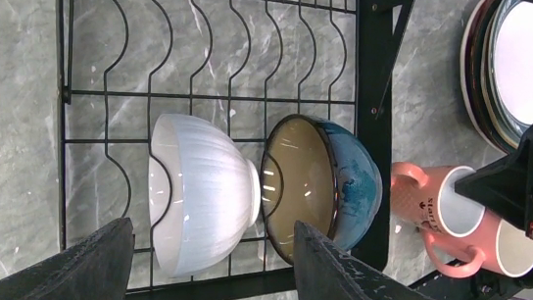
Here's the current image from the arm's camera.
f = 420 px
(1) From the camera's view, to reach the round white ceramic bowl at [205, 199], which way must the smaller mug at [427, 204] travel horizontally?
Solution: Left
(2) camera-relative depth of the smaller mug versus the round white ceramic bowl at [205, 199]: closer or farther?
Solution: Farther
